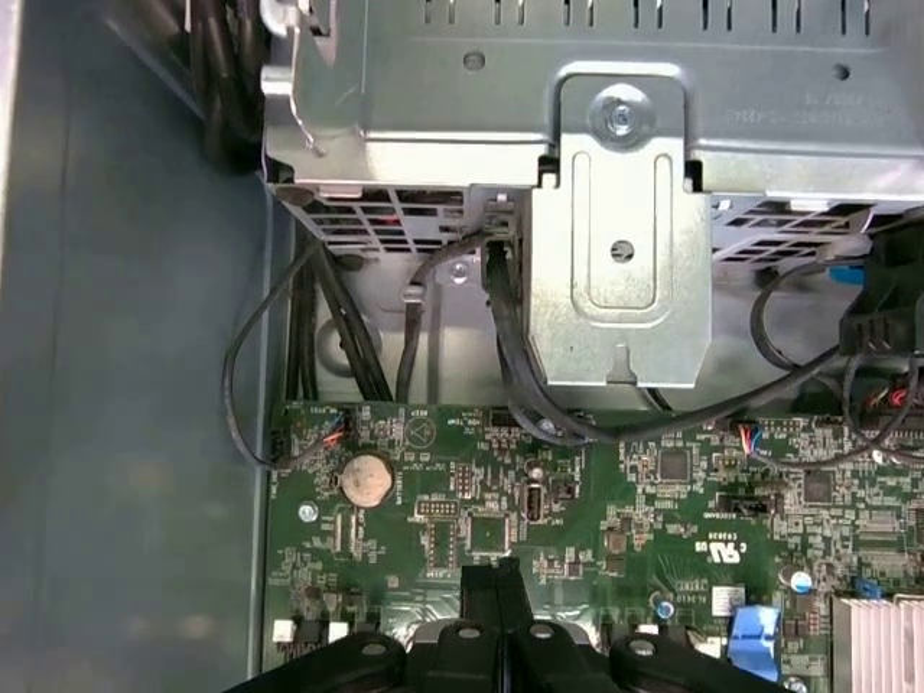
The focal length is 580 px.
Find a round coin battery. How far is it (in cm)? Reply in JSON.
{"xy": [365, 478], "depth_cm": 22.3}
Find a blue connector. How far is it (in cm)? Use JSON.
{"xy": [752, 635], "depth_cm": 22.1}
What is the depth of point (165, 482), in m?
0.16
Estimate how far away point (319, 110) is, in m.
0.15
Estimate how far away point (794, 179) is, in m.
0.15
